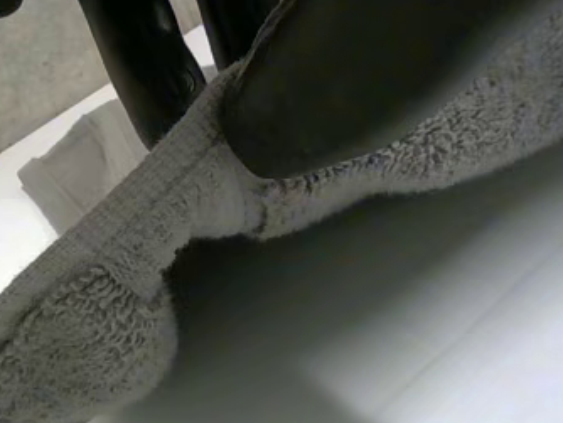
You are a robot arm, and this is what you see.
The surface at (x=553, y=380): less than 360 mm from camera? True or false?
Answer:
true
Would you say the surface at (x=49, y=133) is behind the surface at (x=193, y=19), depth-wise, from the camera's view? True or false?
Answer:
false
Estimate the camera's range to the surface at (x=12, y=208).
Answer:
It's roughly 430 mm from the lens.
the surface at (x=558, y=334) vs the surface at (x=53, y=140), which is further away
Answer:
The surface at (x=53, y=140), it's more distant.
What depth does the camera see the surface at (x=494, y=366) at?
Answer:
Depth: 161 mm.
